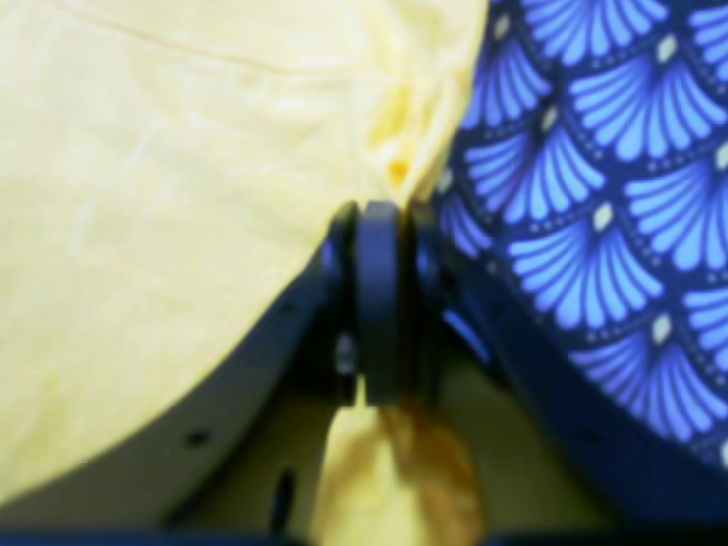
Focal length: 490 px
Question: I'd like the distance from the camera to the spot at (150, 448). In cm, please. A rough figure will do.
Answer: 6

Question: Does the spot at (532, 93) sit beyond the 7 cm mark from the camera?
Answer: yes

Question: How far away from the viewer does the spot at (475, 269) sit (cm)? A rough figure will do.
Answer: 9

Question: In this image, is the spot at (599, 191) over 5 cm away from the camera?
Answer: yes

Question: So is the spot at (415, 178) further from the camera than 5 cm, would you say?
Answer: yes

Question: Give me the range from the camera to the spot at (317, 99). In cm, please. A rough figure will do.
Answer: 14

